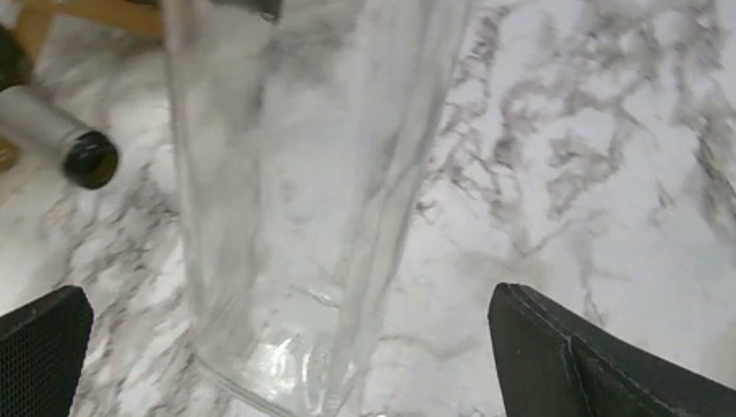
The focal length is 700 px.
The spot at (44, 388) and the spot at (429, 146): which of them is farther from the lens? The spot at (429, 146).
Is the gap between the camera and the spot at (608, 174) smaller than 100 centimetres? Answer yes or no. Yes.
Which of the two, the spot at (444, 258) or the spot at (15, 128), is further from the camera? The spot at (444, 258).
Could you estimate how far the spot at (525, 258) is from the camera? ~39.7 centimetres.
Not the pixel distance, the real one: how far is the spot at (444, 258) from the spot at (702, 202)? ~15.9 centimetres.
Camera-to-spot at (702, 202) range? ~42.4 centimetres.
